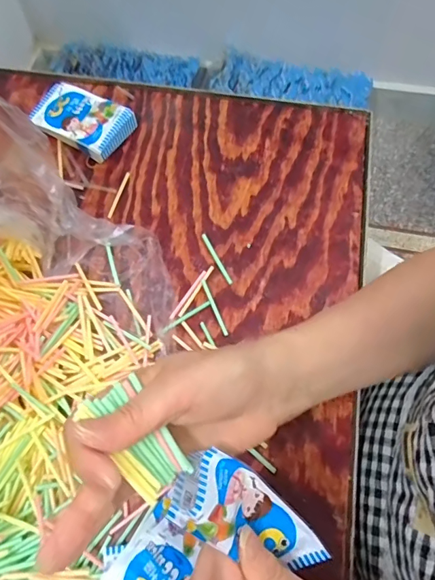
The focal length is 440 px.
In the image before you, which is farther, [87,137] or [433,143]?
[433,143]

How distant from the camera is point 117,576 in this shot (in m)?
0.337

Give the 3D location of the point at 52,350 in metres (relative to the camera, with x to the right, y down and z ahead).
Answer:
(-0.154, 0.056, 0.409)

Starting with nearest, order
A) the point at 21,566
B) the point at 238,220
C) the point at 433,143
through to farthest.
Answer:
the point at 21,566 < the point at 238,220 < the point at 433,143

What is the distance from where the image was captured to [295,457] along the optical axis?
1.245 feet

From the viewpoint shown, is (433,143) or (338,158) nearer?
(338,158)

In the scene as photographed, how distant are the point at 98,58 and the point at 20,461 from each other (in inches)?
44.94

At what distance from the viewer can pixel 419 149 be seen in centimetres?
125.0

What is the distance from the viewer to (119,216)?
0.477 meters

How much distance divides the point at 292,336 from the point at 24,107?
0.466m

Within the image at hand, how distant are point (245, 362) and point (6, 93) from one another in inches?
19.28

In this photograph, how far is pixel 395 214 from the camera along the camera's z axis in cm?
117.8

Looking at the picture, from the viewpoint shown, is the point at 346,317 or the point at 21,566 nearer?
the point at 346,317

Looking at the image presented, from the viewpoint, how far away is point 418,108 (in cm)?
123.4

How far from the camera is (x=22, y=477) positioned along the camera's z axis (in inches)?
13.97

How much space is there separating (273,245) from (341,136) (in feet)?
0.553

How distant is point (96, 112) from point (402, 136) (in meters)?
1.066

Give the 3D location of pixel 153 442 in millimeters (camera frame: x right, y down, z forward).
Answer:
(-36, 86, 250)

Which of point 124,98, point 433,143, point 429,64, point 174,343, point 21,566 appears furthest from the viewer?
point 433,143

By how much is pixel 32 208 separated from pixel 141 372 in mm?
248

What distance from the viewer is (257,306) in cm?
43.4

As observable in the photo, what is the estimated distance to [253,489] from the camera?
0.274 metres

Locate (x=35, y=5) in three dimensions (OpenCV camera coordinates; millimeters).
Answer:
(-517, -808, 1207)
